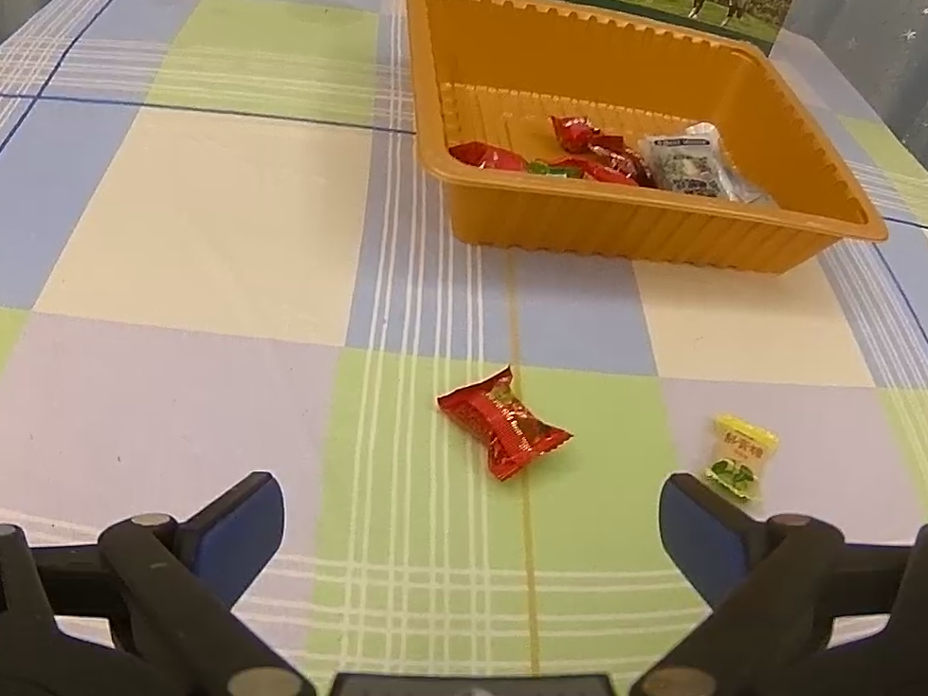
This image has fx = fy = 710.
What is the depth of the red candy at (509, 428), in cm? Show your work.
Real span ~ 4.0 cm
Edge pixels: (473, 383), (535, 459)
Span in the image = sqrt((535 - 473)**2 + (459 - 383)**2) = 98 px
Depth = focal length * real span / span in the image = 710 * 4.0 / 98 = 29.0 cm
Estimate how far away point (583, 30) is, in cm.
45.7
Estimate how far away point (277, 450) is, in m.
0.261
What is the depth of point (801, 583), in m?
0.077
